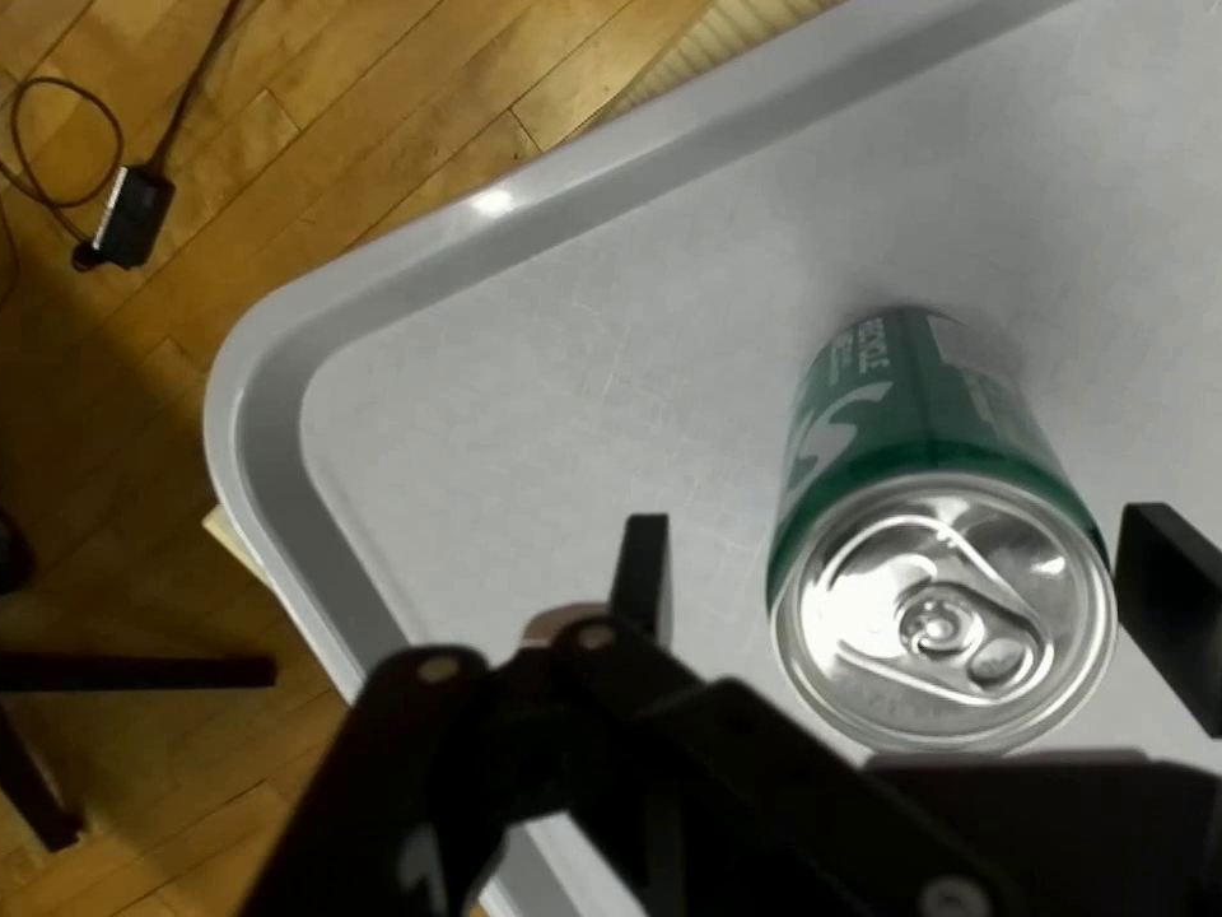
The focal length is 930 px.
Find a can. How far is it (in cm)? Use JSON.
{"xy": [937, 571], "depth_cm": 14.5}
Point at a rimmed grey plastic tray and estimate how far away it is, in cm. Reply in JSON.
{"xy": [1198, 186], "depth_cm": 21.5}
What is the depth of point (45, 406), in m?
1.151
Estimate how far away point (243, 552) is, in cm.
29.1
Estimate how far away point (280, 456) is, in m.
0.271
